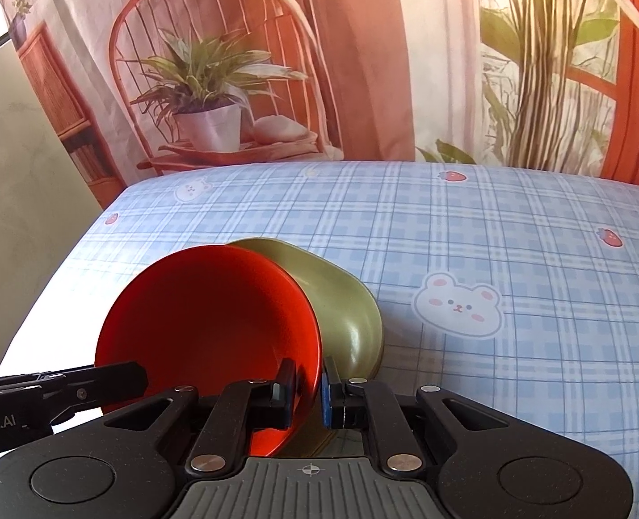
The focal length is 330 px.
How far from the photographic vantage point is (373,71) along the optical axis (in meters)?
0.407

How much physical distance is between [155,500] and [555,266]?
1.008 ft

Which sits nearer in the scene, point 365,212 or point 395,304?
point 395,304

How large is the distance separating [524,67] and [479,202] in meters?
0.214

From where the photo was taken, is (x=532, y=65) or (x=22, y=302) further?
(x=22, y=302)

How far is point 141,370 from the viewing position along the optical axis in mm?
138

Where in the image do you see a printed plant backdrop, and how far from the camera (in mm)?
[367,64], 401 mm

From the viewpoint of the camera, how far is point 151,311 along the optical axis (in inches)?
6.38

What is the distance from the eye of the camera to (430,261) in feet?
0.887

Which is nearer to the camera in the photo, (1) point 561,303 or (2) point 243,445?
(2) point 243,445

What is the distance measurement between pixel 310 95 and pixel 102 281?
0.387 m

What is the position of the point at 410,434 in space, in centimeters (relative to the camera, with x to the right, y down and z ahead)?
(2.0, 3.8, 6.4)

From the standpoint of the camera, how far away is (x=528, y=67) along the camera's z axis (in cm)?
31.0

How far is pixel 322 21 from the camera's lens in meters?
0.364

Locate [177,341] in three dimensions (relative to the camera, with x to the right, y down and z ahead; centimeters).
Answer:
(-7.7, 4.3, 16.7)

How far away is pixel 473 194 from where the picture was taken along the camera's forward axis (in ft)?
1.056

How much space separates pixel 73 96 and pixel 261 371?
81.2cm

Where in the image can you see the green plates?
[345,313]

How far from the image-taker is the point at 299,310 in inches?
5.66

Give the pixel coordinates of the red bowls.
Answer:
(206,318)
